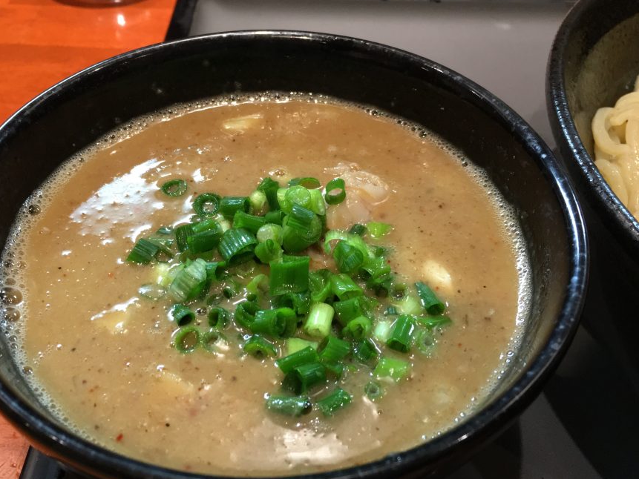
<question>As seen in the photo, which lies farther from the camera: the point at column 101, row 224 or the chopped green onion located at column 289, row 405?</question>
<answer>point at column 101, row 224</answer>
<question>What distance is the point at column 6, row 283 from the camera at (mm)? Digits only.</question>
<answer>276</answer>
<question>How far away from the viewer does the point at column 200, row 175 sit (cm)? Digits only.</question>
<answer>30.9</answer>
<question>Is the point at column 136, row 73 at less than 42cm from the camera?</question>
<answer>Yes.</answer>
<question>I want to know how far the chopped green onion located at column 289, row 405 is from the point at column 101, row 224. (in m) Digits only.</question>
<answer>0.090</answer>
